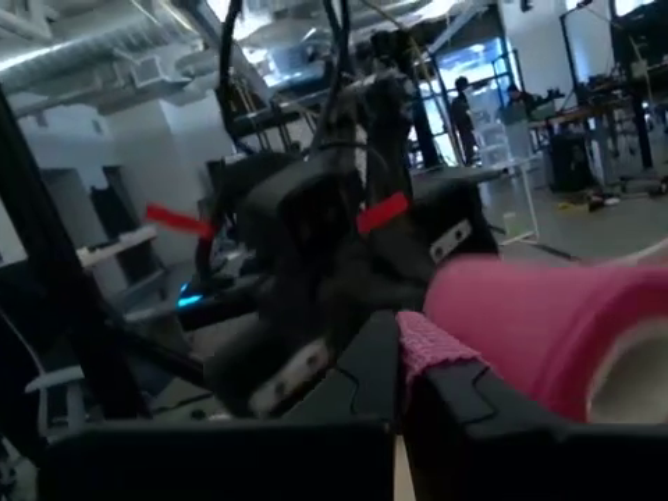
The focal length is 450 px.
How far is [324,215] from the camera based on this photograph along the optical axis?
247 mm

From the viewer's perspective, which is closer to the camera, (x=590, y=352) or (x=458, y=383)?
(x=458, y=383)

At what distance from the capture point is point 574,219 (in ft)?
12.624

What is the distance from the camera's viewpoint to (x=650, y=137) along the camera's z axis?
4.233 meters

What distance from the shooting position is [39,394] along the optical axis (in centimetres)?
176.8

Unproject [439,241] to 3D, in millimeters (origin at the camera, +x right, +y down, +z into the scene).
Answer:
(63, -5, 267)

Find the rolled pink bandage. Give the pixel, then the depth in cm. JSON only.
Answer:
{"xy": [583, 334], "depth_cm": 9.7}

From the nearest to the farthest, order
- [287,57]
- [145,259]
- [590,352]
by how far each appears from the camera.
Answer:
[590,352] < [145,259] < [287,57]

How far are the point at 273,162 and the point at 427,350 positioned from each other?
24.1 centimetres

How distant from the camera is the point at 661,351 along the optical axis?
4.03 inches

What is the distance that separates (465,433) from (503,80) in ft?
18.302

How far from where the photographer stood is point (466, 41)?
505.0 cm

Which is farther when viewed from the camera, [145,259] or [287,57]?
[287,57]

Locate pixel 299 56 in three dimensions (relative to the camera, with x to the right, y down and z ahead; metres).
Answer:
(-0.390, -2.235, 5.214)

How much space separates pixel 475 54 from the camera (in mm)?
4963

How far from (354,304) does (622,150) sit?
203.93 inches

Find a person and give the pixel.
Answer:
(462, 113)

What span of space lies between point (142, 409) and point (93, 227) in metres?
5.234

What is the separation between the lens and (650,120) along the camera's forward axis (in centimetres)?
416.9
